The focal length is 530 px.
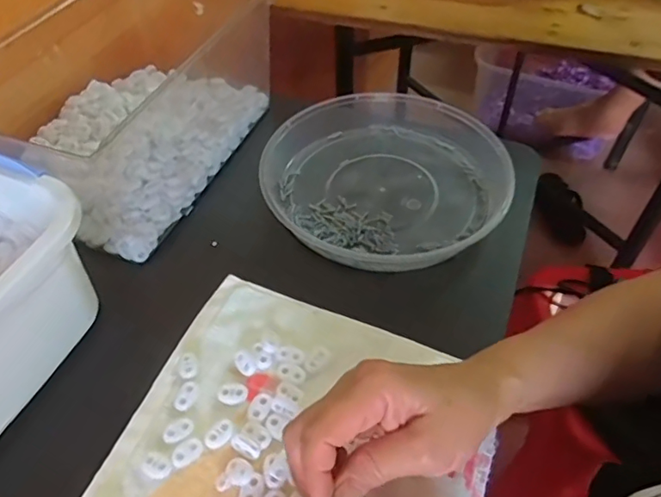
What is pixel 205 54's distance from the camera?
0.629m

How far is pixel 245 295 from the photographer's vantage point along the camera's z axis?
447mm

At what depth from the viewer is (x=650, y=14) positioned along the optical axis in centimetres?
82.4

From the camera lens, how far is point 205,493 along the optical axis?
1.142 ft

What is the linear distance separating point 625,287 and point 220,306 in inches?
12.21

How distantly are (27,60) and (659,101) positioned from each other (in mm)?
1067

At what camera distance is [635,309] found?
0.379 m

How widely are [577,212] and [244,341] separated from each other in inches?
45.37

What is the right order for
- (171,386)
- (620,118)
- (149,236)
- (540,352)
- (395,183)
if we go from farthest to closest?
(620,118), (395,183), (149,236), (171,386), (540,352)

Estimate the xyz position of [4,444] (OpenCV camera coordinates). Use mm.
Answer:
(-270, 163, 426)

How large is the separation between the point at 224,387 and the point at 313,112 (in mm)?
320

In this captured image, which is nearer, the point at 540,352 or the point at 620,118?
the point at 540,352

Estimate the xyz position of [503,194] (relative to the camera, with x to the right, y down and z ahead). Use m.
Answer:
(0.162, -0.051, 0.501)

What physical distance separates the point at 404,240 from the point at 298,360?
154 mm

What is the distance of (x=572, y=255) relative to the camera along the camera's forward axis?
1551 mm

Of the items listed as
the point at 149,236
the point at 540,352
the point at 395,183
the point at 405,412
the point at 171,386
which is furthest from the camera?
the point at 395,183

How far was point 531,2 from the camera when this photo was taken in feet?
2.698

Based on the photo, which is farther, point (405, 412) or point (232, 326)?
point (232, 326)

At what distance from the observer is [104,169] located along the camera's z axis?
501 millimetres

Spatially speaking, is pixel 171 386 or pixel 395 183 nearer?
pixel 171 386

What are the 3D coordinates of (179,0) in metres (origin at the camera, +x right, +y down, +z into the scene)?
(-0.183, -0.300, 0.617)

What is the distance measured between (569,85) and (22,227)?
5.579ft

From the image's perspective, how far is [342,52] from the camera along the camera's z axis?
1117 mm
